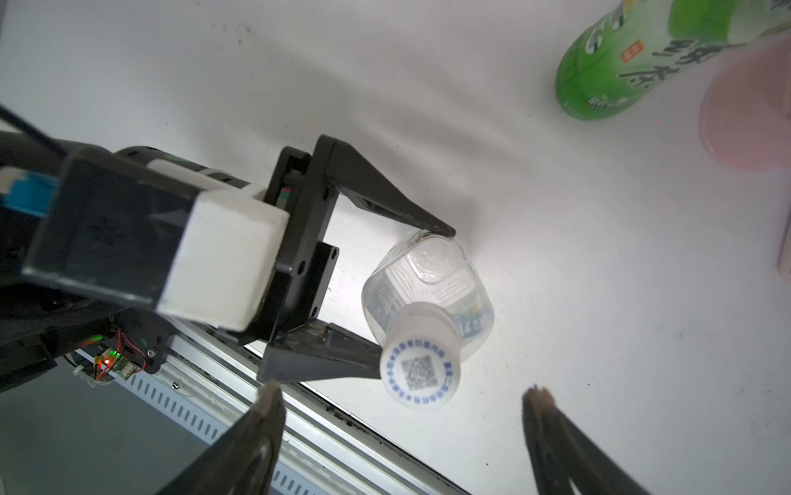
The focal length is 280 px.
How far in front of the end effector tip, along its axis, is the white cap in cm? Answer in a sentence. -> Along where the gripper points, the separation between its tips and the white cap is 1.0 cm.
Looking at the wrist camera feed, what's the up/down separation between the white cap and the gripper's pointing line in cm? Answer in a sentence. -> Aligning the fingers with the white cap, as seen in the wrist camera, takes a vertical move of 1.2 cm up.
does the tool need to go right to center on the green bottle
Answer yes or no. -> Yes
